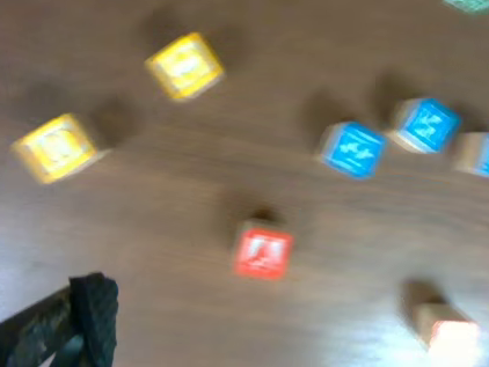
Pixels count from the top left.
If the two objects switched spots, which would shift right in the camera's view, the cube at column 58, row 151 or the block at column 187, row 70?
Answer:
The cube.
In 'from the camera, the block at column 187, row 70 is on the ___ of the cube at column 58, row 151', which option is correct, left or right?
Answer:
Right.
